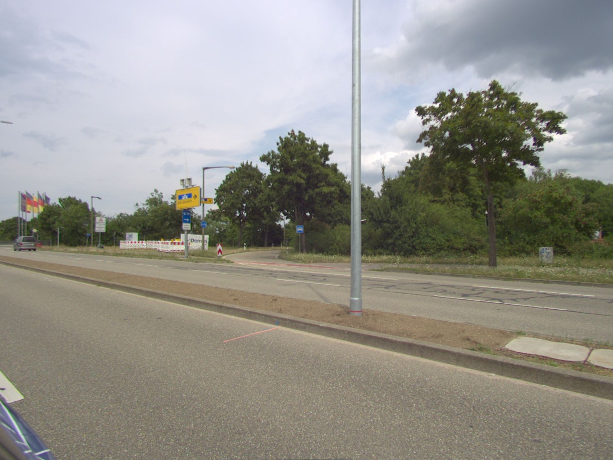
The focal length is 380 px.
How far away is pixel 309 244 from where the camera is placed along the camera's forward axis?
39255 mm

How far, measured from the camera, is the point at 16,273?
54.9 feet

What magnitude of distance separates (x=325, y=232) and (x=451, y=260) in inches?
817

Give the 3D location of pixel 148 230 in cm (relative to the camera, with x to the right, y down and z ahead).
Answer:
(-3073, 7, 7513)

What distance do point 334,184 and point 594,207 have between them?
19079mm

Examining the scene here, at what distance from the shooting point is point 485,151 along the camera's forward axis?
16563 millimetres

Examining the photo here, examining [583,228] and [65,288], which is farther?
[583,228]

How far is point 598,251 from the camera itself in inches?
792

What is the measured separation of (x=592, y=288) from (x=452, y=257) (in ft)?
42.3

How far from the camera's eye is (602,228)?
71.9 feet

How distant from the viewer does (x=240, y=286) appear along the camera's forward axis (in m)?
11.4

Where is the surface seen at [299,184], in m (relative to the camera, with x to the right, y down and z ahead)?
(-0.58, -3.77, 32.65)

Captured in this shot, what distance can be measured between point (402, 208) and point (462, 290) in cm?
1888

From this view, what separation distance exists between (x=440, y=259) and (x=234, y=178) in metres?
45.1

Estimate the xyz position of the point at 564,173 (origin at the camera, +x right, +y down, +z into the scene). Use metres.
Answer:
(31.21, -6.69, 45.54)

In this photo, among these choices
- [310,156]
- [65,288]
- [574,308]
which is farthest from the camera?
[310,156]

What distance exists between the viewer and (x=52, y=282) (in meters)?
12.8

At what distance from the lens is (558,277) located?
14788 mm

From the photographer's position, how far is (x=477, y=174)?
1897 centimetres

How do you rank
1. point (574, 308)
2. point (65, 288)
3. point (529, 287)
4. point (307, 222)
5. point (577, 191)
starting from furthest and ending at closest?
point (307, 222)
point (577, 191)
point (529, 287)
point (65, 288)
point (574, 308)

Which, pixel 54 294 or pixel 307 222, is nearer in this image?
pixel 54 294

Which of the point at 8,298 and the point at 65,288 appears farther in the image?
the point at 65,288

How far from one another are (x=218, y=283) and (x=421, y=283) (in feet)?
22.5
